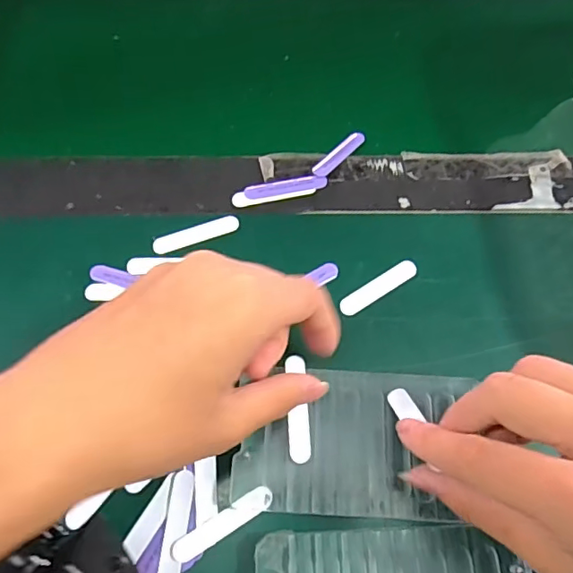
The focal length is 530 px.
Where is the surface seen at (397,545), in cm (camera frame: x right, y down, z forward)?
(5.0, 11.8, 24.1)

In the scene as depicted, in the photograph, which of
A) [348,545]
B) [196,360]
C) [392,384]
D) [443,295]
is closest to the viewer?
[196,360]

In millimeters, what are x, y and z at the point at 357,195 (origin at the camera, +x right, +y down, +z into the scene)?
(44, -56, 326)

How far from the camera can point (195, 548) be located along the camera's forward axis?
248mm

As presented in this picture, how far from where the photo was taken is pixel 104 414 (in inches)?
6.64

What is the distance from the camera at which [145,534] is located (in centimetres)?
24.9

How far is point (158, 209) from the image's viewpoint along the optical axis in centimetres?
31.8

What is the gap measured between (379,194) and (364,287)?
0.209 ft

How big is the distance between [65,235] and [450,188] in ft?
0.767

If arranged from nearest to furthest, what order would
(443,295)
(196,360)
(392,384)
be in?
(196,360), (392,384), (443,295)

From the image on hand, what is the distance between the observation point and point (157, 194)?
322 mm

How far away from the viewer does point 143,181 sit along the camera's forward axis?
0.326 m

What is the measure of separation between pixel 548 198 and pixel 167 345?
26.2 cm

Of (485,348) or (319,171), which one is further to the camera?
(319,171)

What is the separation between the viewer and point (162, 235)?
0.312 meters

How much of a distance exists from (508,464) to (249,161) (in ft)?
0.744

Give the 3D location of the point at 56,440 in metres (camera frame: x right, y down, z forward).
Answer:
(-0.071, 0.047, 0.164)

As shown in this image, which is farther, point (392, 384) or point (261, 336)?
point (392, 384)

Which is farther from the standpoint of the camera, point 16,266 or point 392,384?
point 16,266

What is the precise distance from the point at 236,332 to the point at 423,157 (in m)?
0.207

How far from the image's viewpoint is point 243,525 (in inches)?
9.92

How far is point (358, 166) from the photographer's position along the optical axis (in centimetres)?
33.6

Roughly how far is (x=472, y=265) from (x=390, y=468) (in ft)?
0.418
